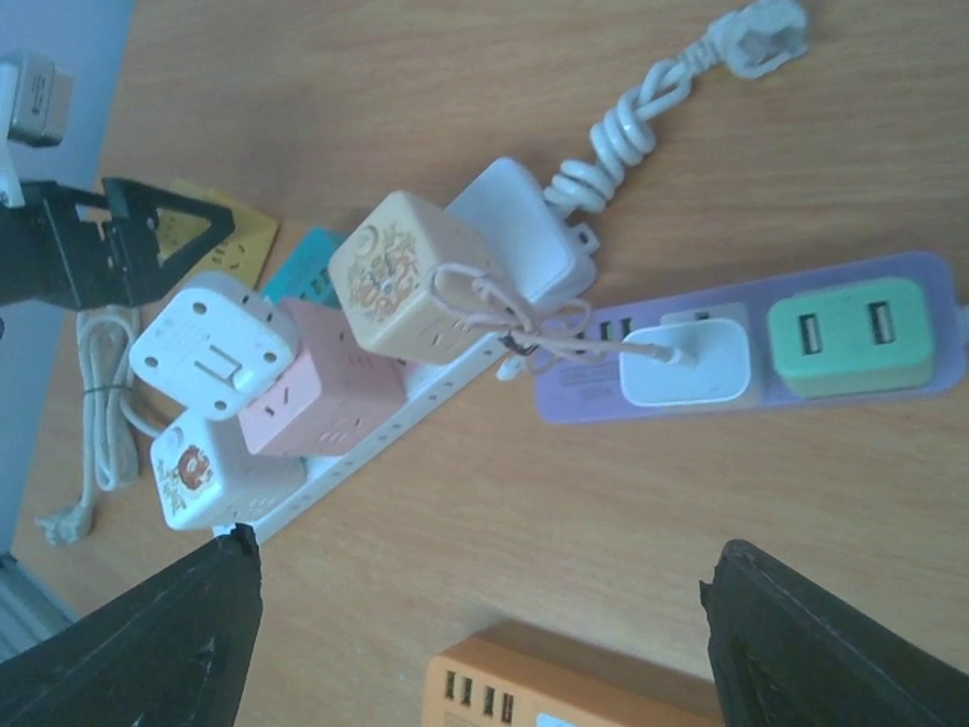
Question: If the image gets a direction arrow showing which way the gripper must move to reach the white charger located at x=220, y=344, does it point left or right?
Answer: left

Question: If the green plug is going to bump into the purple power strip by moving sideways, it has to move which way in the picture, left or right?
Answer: left

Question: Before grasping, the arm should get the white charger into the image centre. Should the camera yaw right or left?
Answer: left

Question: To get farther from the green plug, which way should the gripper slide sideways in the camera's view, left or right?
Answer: left

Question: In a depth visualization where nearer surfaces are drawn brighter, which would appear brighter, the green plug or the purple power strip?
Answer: the green plug

